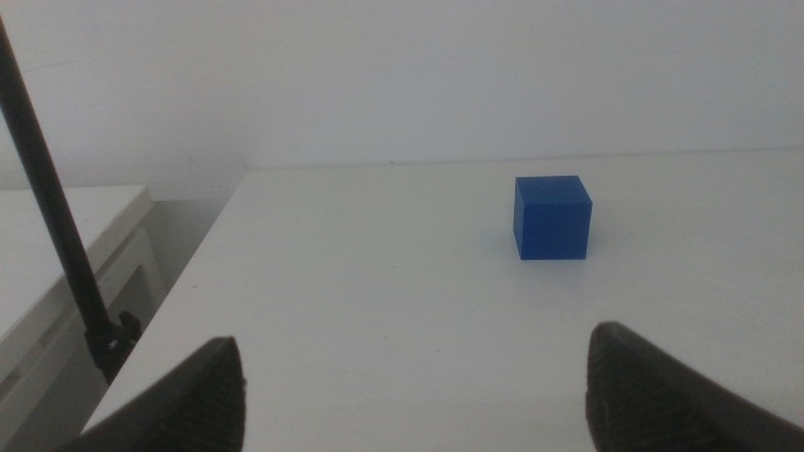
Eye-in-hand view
Prompt: Where does the black rod seen at x=57, y=206 sit, left or right, with respect to the gripper? Reply in plain English.
Response: From what I can see, left.

Prompt: fingertips to the black rod seen at x=57, y=206, forward component along the approach axis only (centimeters)? Reply in plain English.
Response: About 29.5 cm along the axis.

